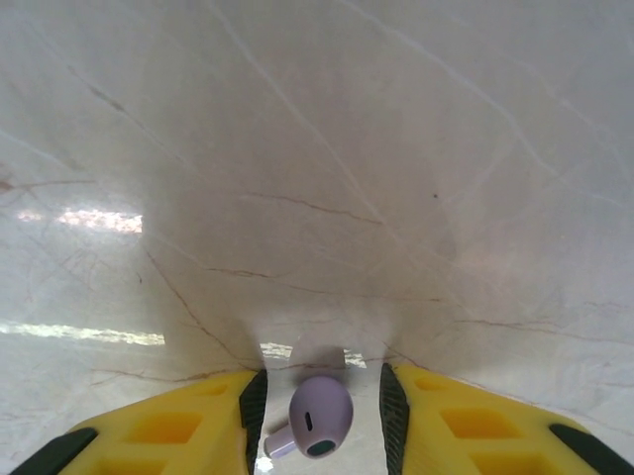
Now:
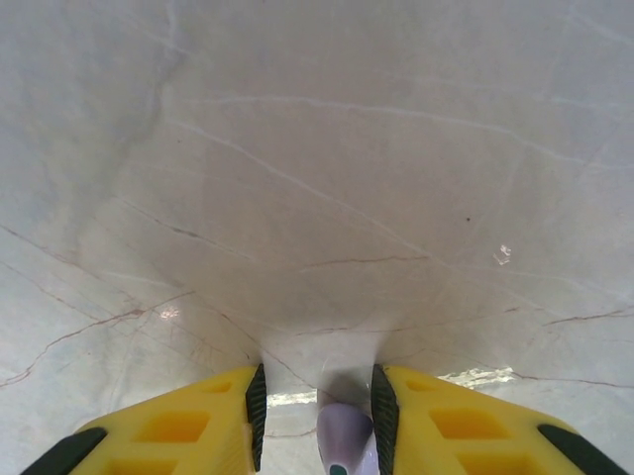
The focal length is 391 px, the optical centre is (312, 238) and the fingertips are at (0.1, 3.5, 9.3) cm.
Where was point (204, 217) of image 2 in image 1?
[140, 88]
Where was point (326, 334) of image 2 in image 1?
[242, 278]
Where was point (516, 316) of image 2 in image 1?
[437, 306]
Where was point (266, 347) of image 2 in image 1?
[167, 274]
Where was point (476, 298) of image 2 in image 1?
[409, 279]
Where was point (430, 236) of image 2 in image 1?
[393, 201]
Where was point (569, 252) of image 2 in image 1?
[505, 258]
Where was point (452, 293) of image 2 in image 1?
[388, 268]
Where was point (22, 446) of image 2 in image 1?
out of view
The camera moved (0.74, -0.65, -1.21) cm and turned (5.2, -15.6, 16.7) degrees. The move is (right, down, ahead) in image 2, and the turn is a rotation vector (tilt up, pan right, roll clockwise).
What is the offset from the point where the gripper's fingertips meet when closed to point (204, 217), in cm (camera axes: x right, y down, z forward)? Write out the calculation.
Same point in image 1: (140, 88)
Lens distortion: small
Without the rotation = (140, 88) rotated by (-5.2, 15.6, -16.7) degrees = (231, 173)
Disparity in y = 173 - 217 = -44 px
Pixels from centre = 173 - 238 = -65 px
Depth = (focal length * move down - pixels from centre * move ahead) / disparity = (391 * (-0.65) - (-65) * (-1.21)) / (-44) = (-254.15 - 78.65) / (-44) = -332.8 / (-44) = 7.6 cm
Right of the camera = (x - centre x) * depth / focal length = (204 - 312) * 7.6 / 391 = -2.1 cm
Down from the camera = (y - centre y) * depth / focal length = (217 - 238) * 7.6 / 391 = -0.4 cm
From the fingertips = (right, down, depth) - fingertips = (-2.1, -0.4, 7.6) - (0.1, 3.5, 9.3) = (-2.2, -3.9, -1.7) cm
Between the fingers? no
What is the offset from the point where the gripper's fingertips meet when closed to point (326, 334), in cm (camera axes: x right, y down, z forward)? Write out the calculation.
Same point in image 1: (242, 278)
Lens distortion: small
Without the rotation = (242, 278) rotated by (-5.2, 15.6, -16.7) degrees = (367, 317)
Disparity in x = 367 - 326 = 41 px
Pixels from centre = 367 - 312 = 55 px
Depth = (focal length * move right - pixels from centre * move ahead) / disparity = (391 * 0.74 - 55 * (-1.21)) / 41 = (289.34 - (-66.55)) / 41 = 355.89 / 41 = 8.7 cm
Right of the camera = (x - centre x) * depth / focal length = (326 - 312) * 8.7 / 391 = 0.3 cm
Down from the camera = (y - centre y) * depth / focal length = (334 - 238) * 8.7 / 391 = 2.1 cm
From the fingertips = (right, down, depth) - fingertips = (0.3, 2.1, 8.7) - (0.1, 3.5, 9.3) = (0.2, -1.4, -0.6) cm
Between the fingers? maybe
